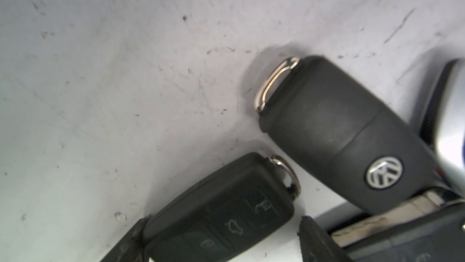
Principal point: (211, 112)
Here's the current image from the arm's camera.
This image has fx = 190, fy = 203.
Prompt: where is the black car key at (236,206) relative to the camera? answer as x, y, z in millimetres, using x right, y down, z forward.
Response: (7, 32, 73)

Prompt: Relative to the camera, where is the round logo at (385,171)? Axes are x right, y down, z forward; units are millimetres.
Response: (59, 19, 67)

